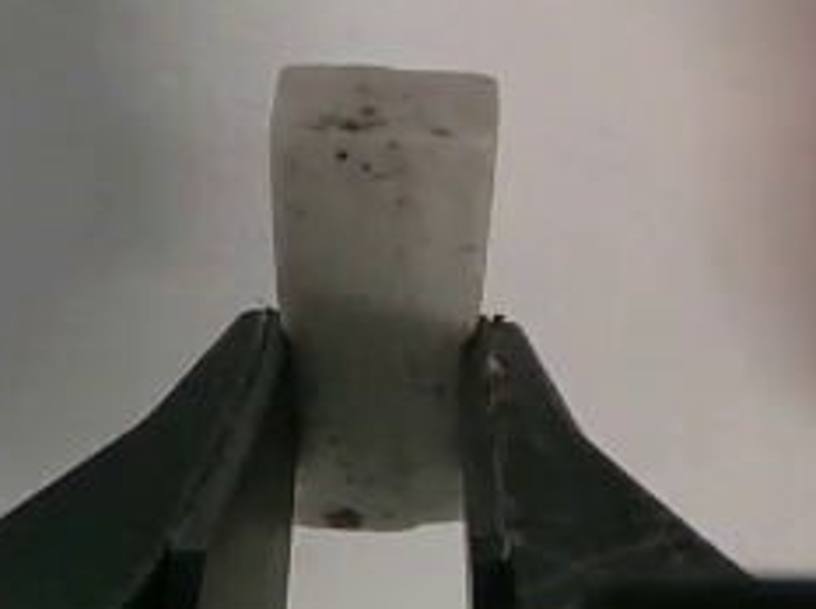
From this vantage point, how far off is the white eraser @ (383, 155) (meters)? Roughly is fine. 0.12 meters
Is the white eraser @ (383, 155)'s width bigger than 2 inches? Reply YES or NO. NO
